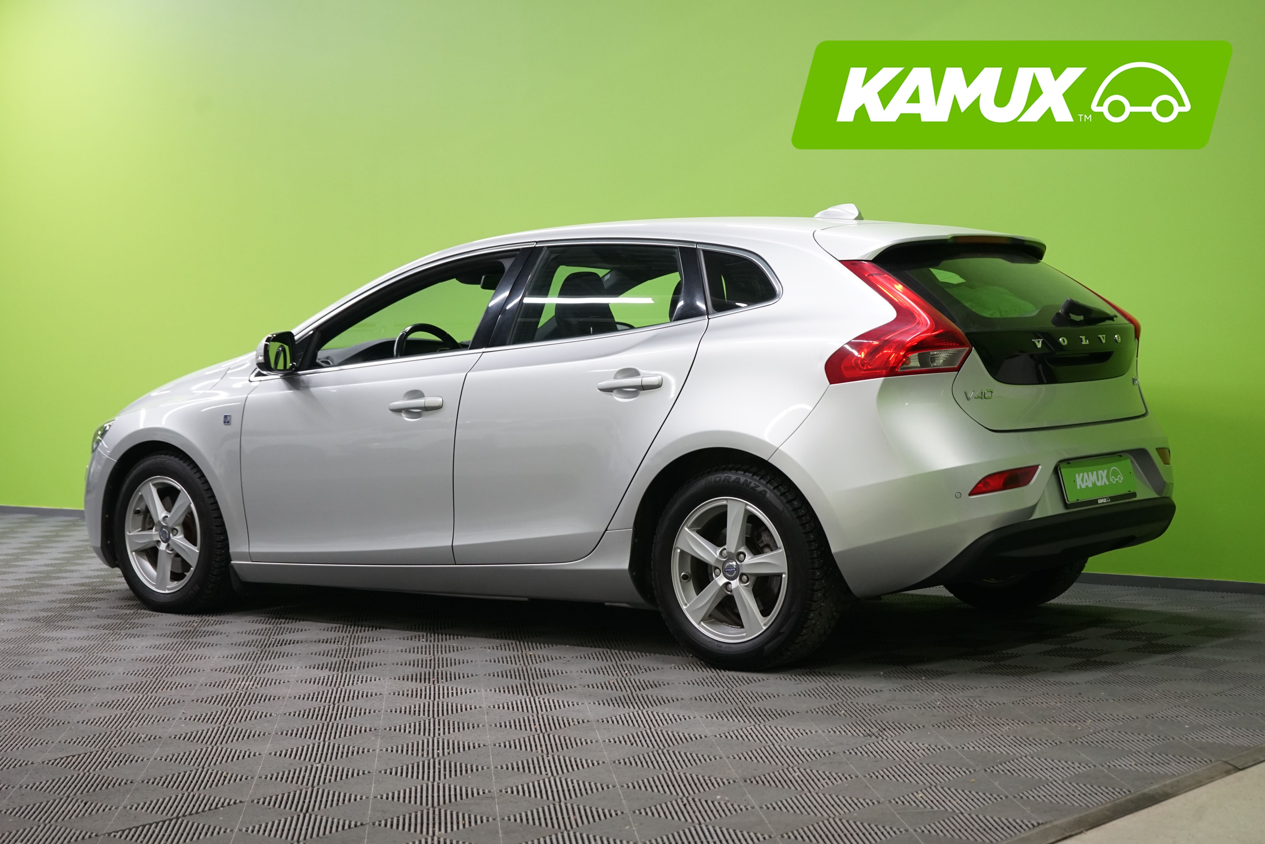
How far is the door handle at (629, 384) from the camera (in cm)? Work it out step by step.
Endpoints: (596, 386), (663, 381)
Real size ≈ 20.6 cm
Apparent size = √((663 - 596)² + (386 - 381)²) = 67 px
Focal length ≈ 2210 px
Depth = focal length · real size / apparent size = 2210 · 20.6 / 67 = 679.5 cm
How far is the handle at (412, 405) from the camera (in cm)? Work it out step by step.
Endpoints: (388, 405), (443, 403)
Real size ≈ 18.2 cm
Apparent size = √((443 - 388)² + (405 - 403)²) = 55 px
Depth = focal length · real size / apparent size = 2210 · 18.2 / 55 = 731.3 cm
